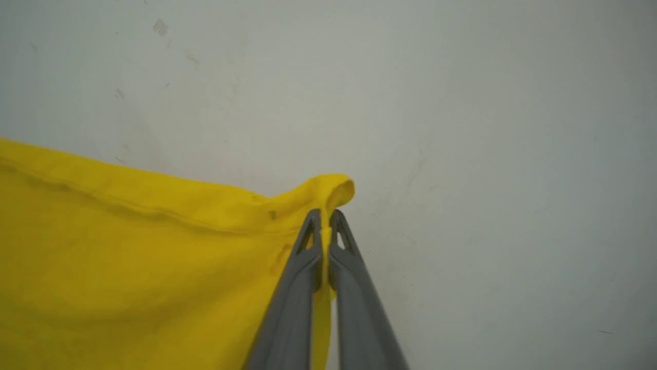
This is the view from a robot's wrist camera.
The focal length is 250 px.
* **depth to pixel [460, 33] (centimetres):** 24.3
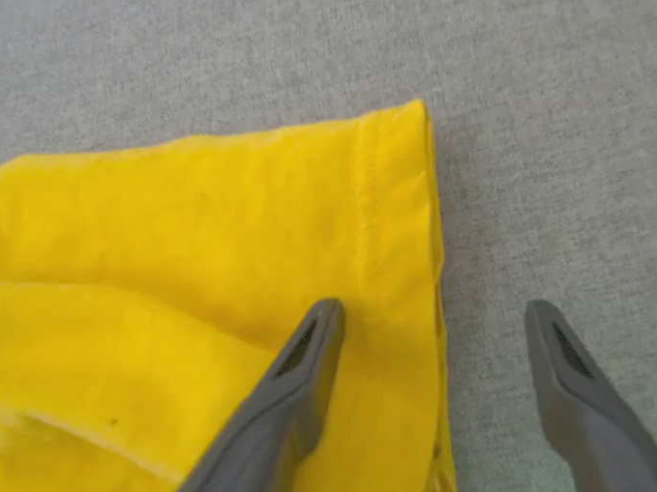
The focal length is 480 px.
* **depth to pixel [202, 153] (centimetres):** 14.1
